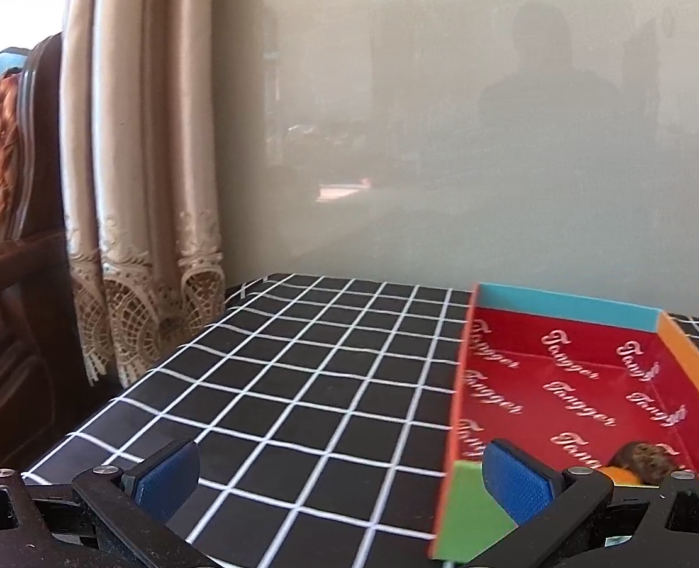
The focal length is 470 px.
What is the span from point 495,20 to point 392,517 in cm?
54.2

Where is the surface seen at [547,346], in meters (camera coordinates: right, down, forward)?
(0.164, 0.050, 0.365)

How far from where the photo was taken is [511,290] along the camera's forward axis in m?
0.36

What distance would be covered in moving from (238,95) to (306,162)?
0.459ft

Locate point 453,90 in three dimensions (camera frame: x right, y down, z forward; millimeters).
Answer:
(125, -237, 529)

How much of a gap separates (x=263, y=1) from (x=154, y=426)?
559 millimetres

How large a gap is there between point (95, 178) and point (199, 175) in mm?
132

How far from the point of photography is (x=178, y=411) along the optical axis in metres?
0.29

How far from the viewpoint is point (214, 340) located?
1.295ft

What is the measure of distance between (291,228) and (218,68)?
257 mm

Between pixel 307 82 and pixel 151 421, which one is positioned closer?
pixel 151 421

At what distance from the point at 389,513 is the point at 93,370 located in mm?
510

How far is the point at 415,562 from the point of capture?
17.6 centimetres

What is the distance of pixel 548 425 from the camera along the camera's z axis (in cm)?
27.4

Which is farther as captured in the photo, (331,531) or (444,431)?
(444,431)

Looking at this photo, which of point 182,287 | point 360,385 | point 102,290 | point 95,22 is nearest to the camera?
point 360,385

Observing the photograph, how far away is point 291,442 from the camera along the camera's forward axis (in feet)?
0.86

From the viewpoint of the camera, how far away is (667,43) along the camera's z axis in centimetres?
42.8

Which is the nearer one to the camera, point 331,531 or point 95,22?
point 331,531

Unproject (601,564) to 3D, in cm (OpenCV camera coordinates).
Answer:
(3.9, 4.2, 5.5)

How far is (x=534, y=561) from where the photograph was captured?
0.06 m

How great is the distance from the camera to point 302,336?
409mm

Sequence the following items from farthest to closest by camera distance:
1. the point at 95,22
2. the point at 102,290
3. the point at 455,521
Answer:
the point at 102,290 > the point at 95,22 > the point at 455,521
